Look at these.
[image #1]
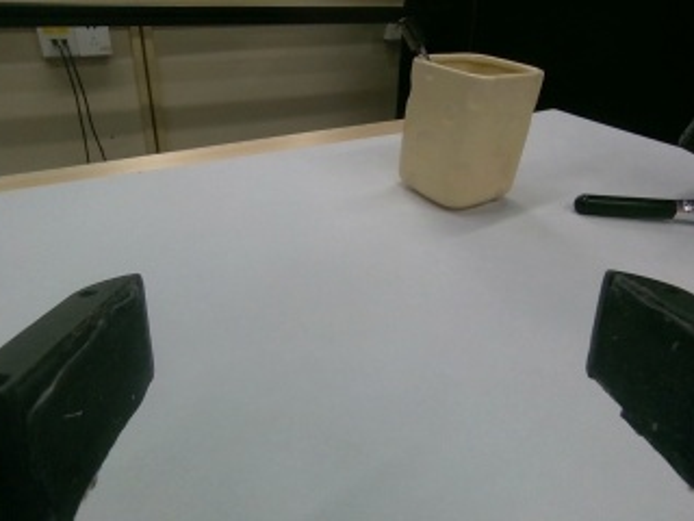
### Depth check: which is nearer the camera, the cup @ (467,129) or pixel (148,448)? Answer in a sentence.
Pixel (148,448) is closest.

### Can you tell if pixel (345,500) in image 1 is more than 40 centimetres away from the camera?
Nope.

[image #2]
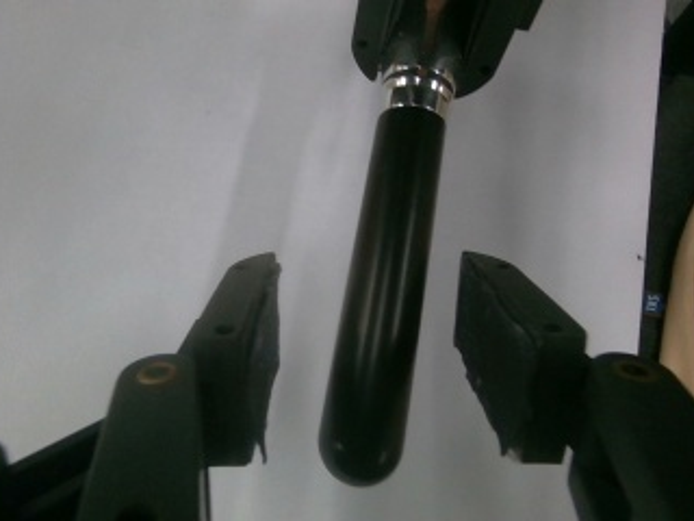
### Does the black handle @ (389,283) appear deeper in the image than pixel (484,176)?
Nope.

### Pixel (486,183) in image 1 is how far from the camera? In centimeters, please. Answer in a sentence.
I'd estimate 39 centimetres.

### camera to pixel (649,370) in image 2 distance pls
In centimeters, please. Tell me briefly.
7 centimetres from the camera.

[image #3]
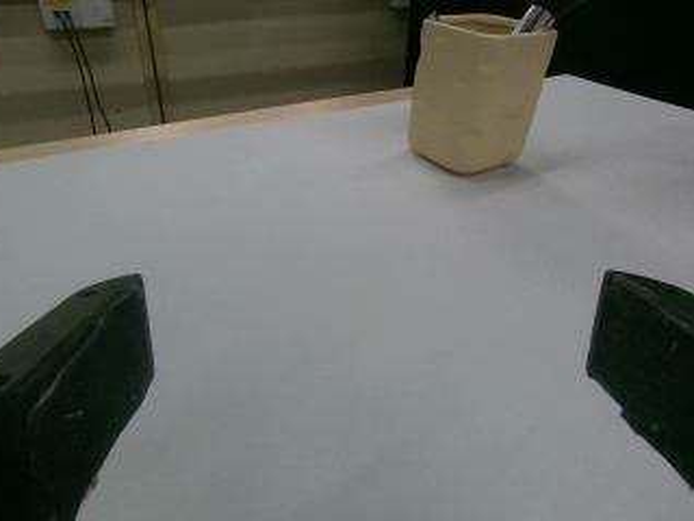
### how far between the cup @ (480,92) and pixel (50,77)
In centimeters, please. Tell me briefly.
About 131 centimetres, straight-line.

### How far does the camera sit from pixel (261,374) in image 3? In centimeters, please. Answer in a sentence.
The camera is 21 centimetres from pixel (261,374) in image 3.

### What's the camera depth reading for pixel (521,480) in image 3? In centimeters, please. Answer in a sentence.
It's 18 centimetres away.

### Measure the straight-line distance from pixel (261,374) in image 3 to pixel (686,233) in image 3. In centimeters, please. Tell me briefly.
31 centimetres or so.

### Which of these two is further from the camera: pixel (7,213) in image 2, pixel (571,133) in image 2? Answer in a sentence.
It would be pixel (571,133) in image 2.

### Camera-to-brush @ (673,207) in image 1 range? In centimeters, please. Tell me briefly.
Around 40 centimetres.

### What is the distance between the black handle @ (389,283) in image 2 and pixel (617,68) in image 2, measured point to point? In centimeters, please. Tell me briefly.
Looks like 17 centimetres.

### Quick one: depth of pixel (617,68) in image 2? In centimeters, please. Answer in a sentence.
I'd say 20 centimetres.

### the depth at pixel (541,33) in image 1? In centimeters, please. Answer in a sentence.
It's roughly 119 centimetres from the lens.

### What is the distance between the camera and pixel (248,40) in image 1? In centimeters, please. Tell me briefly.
149 centimetres.

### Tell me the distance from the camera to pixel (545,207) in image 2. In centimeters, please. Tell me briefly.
18 centimetres or so.

